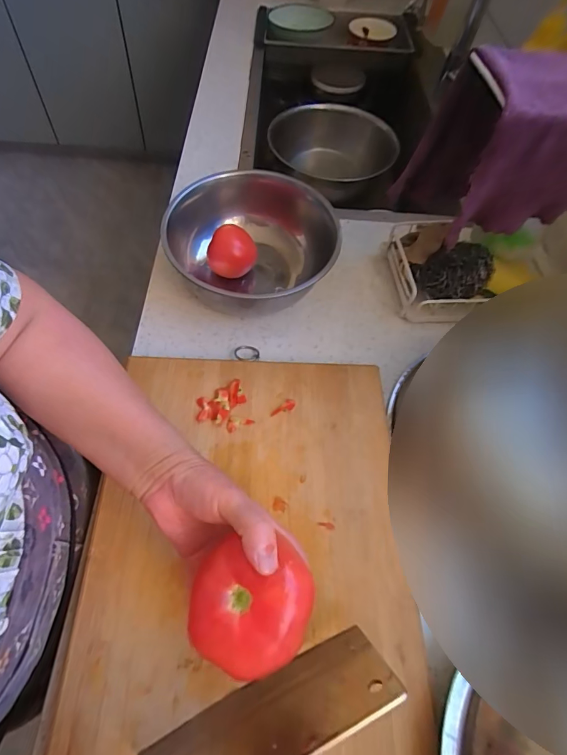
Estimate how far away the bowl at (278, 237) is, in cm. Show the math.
Edge pixels: (160, 241), (341, 241)
Real span ≈ 23.8 cm
Span in the image = 341 − 160 = 181 px
Focal length ≈ 410 px
Distance from the camera = focal length × real span / span in the image = 410 × 23.8 / 181 = 53.9 cm
